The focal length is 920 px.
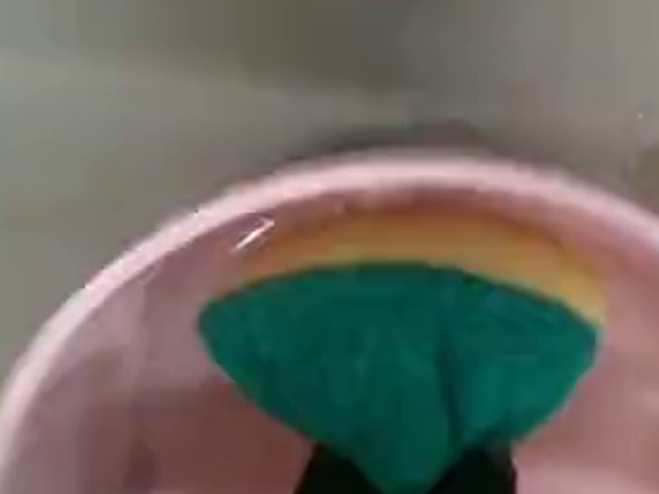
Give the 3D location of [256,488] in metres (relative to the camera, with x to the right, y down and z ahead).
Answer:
(-0.014, 0.050, 0.196)

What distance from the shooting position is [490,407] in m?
0.140

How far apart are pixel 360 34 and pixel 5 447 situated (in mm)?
93

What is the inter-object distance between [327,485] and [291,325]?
1.01 inches

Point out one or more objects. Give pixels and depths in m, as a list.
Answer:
- green sponge [400, 362]: 0.140 m

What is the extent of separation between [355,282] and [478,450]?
0.032 metres

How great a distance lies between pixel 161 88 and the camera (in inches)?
7.08

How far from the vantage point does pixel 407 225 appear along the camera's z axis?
0.150 meters

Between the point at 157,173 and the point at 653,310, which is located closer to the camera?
the point at 653,310

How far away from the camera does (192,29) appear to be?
0.175 m

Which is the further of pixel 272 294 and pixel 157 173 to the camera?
pixel 157 173

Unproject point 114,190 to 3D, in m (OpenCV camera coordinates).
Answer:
(-0.042, -0.011, 0.189)

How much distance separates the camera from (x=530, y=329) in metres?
0.141

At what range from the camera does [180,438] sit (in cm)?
19.0

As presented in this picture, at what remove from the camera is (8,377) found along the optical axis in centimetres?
20.7

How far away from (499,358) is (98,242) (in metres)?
0.091

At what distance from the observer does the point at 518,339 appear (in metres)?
0.141

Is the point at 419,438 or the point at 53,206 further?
the point at 53,206
